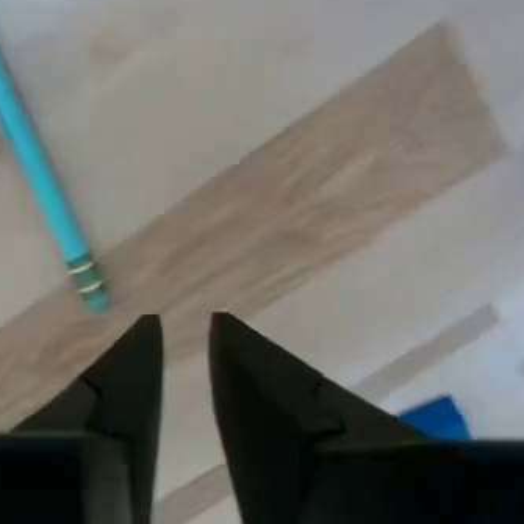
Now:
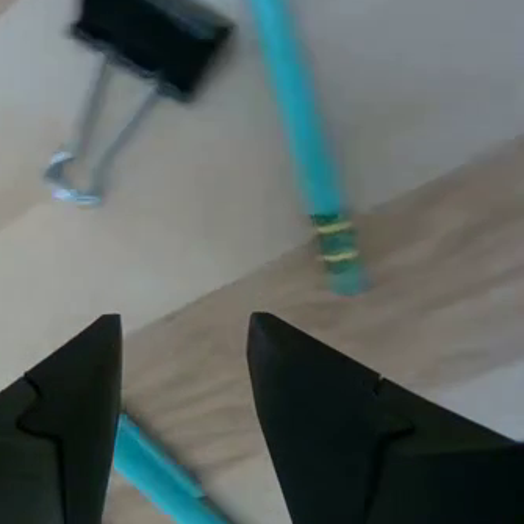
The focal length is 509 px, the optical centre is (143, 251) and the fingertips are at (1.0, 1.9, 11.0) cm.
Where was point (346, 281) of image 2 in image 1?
[98, 303]
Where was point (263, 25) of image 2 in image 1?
[7, 125]
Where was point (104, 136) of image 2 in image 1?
out of view
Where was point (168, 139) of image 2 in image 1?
out of view
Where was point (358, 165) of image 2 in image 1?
[93, 222]
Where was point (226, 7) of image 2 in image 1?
out of view
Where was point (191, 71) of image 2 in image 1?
out of view
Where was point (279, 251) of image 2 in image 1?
[47, 289]
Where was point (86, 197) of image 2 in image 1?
out of view
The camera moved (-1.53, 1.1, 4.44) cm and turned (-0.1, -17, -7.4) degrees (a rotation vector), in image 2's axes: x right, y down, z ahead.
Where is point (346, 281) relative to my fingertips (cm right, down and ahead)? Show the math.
Match in image 1: (98, 303)
Lens distortion: small
Without the rotation = (98, 303) rotated by (0.1, 17, 7.4) degrees = (244, 307)
Disparity in x = 244 − 346 = -102 px
Pixels from centre = 244 − 143 = 101 px
Depth = (focal length × move right − pixels from centre × move ahead) / disparity = (509 × (-1.53) − 101 × 4.44) / (-102) = (-778.77 − 448.44) / (-102) = -1227.21 / (-102) = 12.0 cm
Right of the camera = (x − centre x) × depth / focal length = (346 − 143) × 12.0 / 509 = 4.8 cm
Down from the camera = (y − centre y) × depth / focal length = (281 − 251) × 12.0 / 509 = 0.7 cm
From the fingertips = (right, down, depth) − fingertips = (4.8, 0.7, 12.0) − (1.0, 1.9, 11.0) = (3.8, -1.2, 1.0) cm
Would closing now pinch that exact spot? maybe
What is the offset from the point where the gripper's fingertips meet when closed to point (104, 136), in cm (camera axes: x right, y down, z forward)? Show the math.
Match in image 1: out of view, so can't triangulate
Depth by eye ≈ 12.8 cm
Right of the camera = (x − centre x) × depth / focal length = (104 − 143) × 12.8 / 509 = -1.0 cm
Down from the camera = (y − centre y) × depth / focal length = (136 − 251) × 12.8 / 509 = -2.9 cm
From the fingertips = (right, down, depth) − fingertips = (-1.0, -2.9, 12.8) − (1.0, 1.9, 11.0) = (-2.0, -4.8, 1.8) cm
Would closing now pinch that exact spot? no
